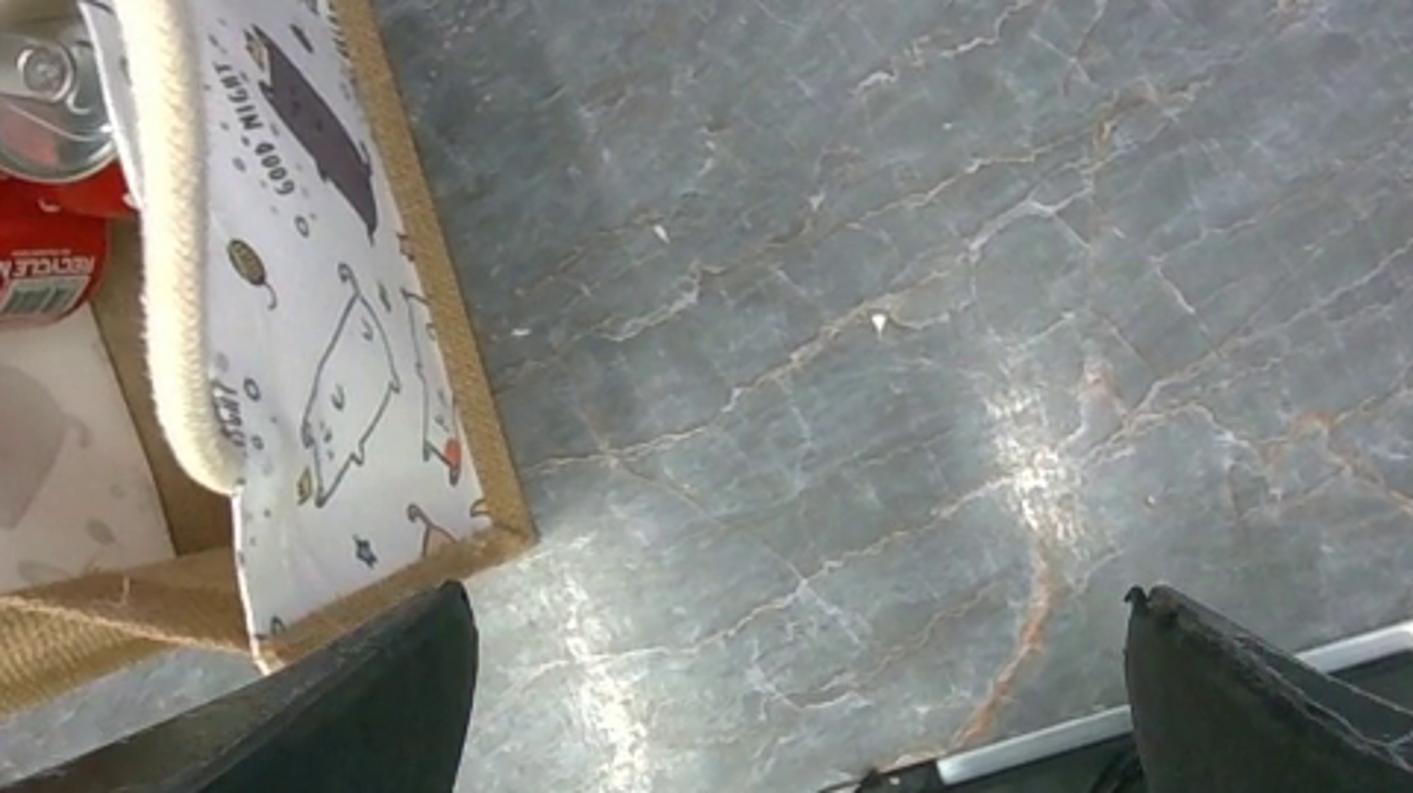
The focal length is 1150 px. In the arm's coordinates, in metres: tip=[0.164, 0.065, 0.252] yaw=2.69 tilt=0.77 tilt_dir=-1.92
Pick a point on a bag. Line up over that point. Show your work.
Bag: at (277, 312)
Going straight down, the gripper lands at: (874, 462)
Offset right in the image ≈ -0.140 m
Offset up in the image ≈ 0.048 m
Image right, in the arm's axes = (cos(yaw), sin(yaw)) = (cos(2.69), sin(2.69)) = (-0.900, 0.436)
Image up, in the arm's axes = (-sin(yaw), cos(yaw)) = (-0.436, -0.900)
Move = offset right × image right + offset up × image up = -0.140 × (-0.900, 0.436) + 0.048 × (-0.436, -0.900) = (0.105, -0.104) m
Goal = tip + move = (0.164, 0.065) + (0.105, -0.104) = (0.269, -0.039) m
Distance to move = √(0.105² + (-0.104)²) = 0.148 m
Lined up already (within 0.02 m)? 0.148 ≥ 0.02, so no
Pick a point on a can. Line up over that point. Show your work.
Can: at (19, 63)
Going straight down, the gripper lands at: (874, 462)
Offset right in the image ≈ -0.205 m
Offset up in the image ≈ 0.108 m
Image right, in the arm's axes = (cos(yaw), sin(yaw)) = (cos(2.69), sin(2.69)) = (-0.900, 0.436)
Image up, in the arm's axes = (-sin(yaw), cos(yaw)) = (-0.436, -0.900)
Move = offset right × image right + offset up × image up = -0.205 × (-0.900, 0.436) + 0.108 × (-0.436, -0.900) = (0.137, -0.187) m
Goal = tip + move = (0.164, 0.065) + (0.137, -0.187) = (0.301, -0.122) m
Distance to move = √(0.137² + (-0.187)²) = 0.232 m
Lined up already (within 0.02 m)? 0.232 ≥ 0.02, so no
